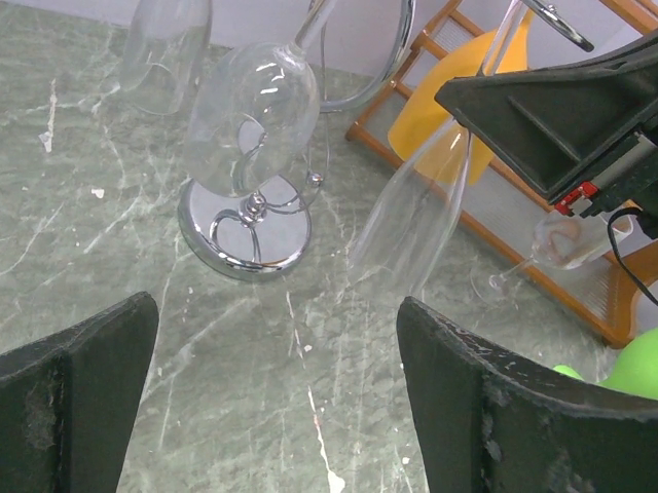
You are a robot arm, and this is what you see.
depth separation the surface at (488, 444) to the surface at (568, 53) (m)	0.717
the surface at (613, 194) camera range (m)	0.221
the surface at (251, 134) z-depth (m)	0.271
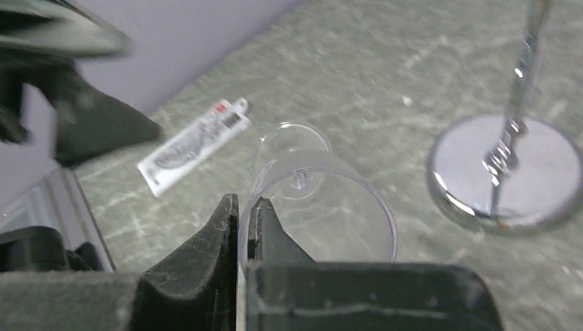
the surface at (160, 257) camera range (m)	0.495
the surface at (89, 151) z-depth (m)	0.263
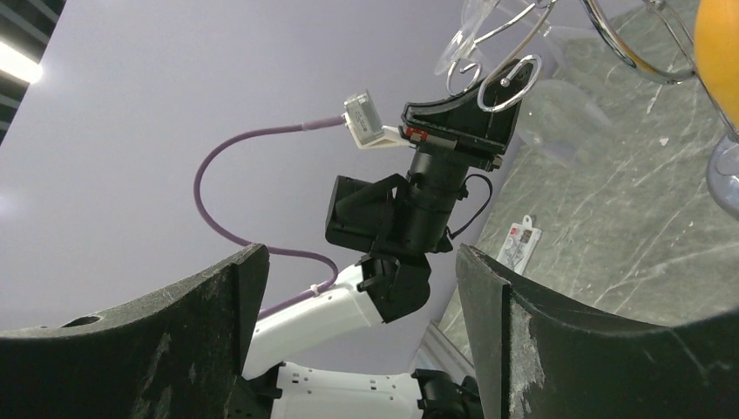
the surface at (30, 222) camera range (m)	0.642
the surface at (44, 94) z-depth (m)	0.621
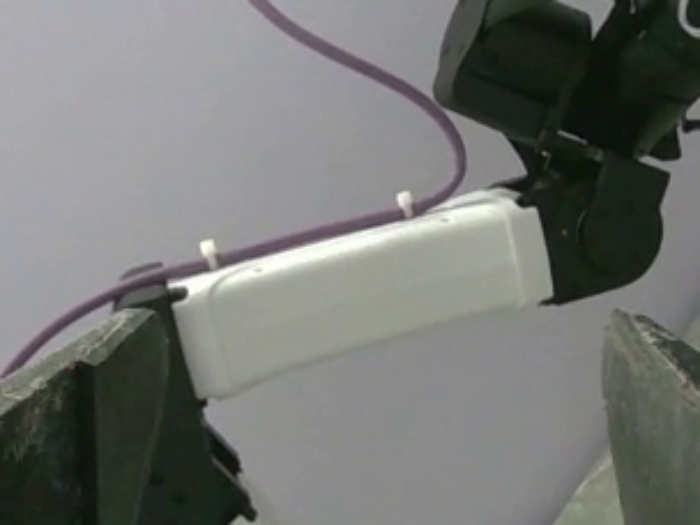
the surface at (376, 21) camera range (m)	0.778
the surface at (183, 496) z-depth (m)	0.459
